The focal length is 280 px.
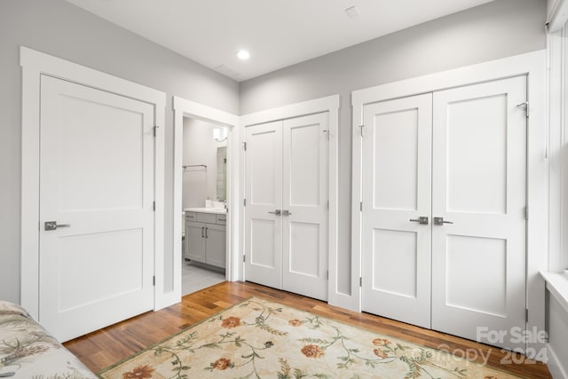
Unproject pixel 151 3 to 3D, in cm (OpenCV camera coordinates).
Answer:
(-107, -150, 224)

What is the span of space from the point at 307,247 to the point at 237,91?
2.27 metres

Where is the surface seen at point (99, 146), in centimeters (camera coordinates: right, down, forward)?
(-161, -38, 243)

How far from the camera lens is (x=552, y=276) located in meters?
1.92

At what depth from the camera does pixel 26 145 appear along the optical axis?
6.61ft

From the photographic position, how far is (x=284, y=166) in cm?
336

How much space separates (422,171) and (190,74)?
2.67 m

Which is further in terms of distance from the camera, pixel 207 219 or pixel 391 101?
pixel 207 219

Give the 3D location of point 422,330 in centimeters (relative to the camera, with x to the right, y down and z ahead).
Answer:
(122, 124, 243)

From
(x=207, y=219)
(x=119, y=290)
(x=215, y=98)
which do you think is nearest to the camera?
(x=119, y=290)

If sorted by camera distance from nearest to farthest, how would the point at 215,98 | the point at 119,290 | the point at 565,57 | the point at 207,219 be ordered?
the point at 565,57 → the point at 119,290 → the point at 215,98 → the point at 207,219

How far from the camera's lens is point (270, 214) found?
351 centimetres

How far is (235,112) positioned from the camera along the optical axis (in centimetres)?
375

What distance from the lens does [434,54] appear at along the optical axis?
8.00ft

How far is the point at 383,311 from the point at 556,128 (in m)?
2.01

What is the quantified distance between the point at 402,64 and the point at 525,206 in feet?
5.12

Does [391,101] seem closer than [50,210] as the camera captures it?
No

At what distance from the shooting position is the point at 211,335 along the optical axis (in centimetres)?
232

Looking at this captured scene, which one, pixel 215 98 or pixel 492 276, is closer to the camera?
pixel 492 276

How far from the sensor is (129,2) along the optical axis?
87.5 inches

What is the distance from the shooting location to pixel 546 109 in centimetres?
201

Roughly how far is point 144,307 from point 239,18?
287cm

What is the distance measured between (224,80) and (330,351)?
3230 mm
